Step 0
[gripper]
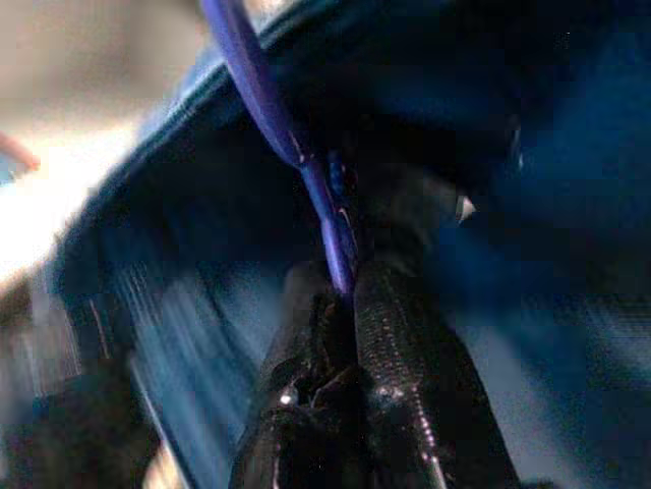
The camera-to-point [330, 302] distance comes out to 7 cm.
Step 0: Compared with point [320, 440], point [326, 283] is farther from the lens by 2 cm.
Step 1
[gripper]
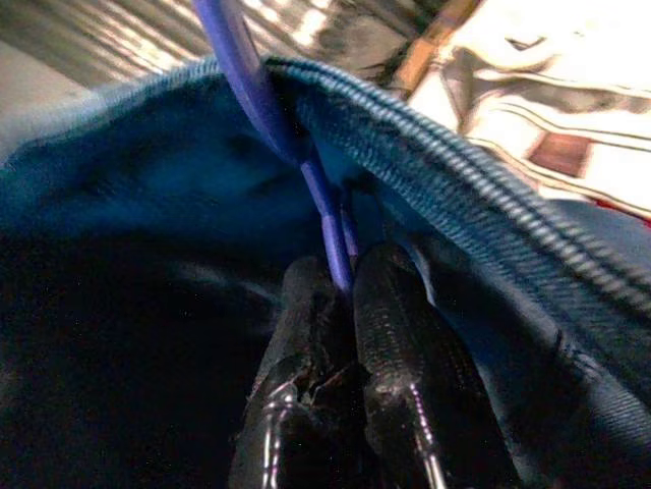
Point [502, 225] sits 6 cm from the camera.
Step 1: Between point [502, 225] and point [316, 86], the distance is 4 cm.
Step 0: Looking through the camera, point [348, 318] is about 7 cm away.
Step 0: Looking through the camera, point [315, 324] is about 7 cm away.
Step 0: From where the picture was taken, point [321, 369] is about 6 cm away.
